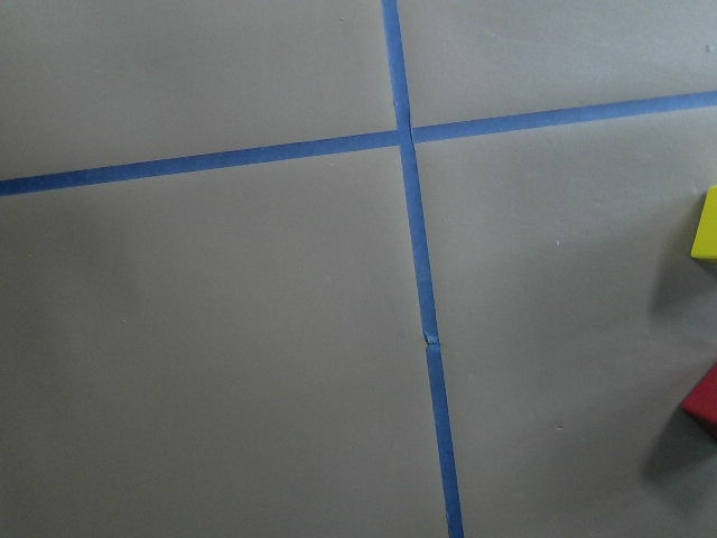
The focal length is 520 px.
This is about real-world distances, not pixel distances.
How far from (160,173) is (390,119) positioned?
150mm

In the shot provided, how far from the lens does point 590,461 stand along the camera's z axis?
347 mm

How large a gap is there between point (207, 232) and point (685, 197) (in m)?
0.312

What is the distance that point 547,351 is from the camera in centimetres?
34.3

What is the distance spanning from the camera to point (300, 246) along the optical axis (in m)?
0.335

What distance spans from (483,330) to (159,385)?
0.697ft

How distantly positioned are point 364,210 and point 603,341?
180 mm

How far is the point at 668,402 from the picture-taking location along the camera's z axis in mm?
347

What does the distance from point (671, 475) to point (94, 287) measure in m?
0.400

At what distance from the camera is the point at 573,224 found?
34.1cm

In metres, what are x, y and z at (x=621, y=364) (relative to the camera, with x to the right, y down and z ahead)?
(0.174, 0.061, 0.345)

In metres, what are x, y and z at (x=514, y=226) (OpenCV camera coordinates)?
(0.101, -0.029, 0.339)

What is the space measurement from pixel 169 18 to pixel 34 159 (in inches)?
4.85

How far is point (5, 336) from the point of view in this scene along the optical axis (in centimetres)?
33.1

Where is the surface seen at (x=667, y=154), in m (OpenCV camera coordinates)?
(0.202, -0.077, 0.341)

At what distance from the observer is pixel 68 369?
333 millimetres

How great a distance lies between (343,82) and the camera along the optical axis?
33.2 cm

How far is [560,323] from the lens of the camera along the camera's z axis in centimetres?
34.3
